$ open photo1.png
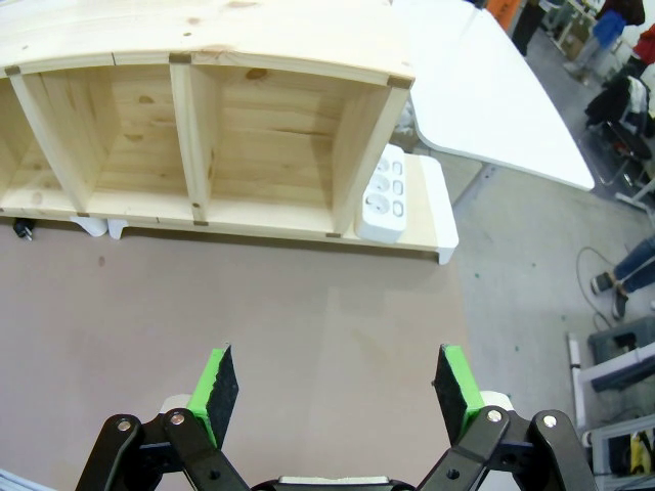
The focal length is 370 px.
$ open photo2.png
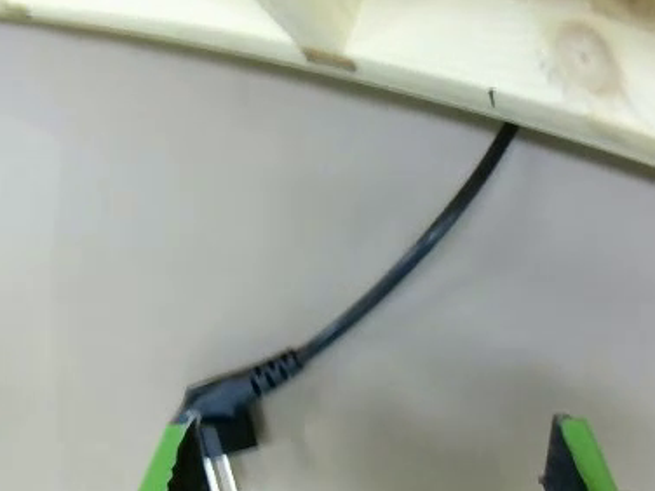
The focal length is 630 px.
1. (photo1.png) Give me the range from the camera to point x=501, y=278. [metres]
The camera sees point x=501, y=278 at a depth of 1.80 meters.
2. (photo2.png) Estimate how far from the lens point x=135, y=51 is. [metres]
Looking through the camera, point x=135, y=51 is about 0.33 meters away.
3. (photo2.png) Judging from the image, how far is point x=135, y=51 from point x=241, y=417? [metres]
The Euclidean distance from point x=135, y=51 to point x=241, y=417 measures 0.21 meters.
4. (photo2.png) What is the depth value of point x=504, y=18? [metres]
Looking through the camera, point x=504, y=18 is about 0.19 meters away.
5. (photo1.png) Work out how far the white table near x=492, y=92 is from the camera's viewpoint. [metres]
The range from the camera to the white table near x=492, y=92 is 0.99 meters.
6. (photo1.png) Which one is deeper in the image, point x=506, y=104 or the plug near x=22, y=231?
Comparing the plug near x=22, y=231 with point x=506, y=104, the object at greater depth is point x=506, y=104.
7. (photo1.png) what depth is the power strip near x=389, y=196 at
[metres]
The power strip near x=389, y=196 is at a depth of 0.55 meters.
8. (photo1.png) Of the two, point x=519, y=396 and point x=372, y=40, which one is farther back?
When point x=519, y=396 and point x=372, y=40 are compared by camera distance, the farther is point x=519, y=396.
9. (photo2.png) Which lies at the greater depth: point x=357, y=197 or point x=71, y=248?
Between point x=71, y=248 and point x=357, y=197, the one that lies farther from the camera is point x=71, y=248.
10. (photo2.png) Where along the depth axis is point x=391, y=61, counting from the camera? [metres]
The camera is separated from point x=391, y=61 by 0.21 meters.
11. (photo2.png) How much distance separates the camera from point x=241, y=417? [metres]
Looking through the camera, point x=241, y=417 is about 0.26 meters away.
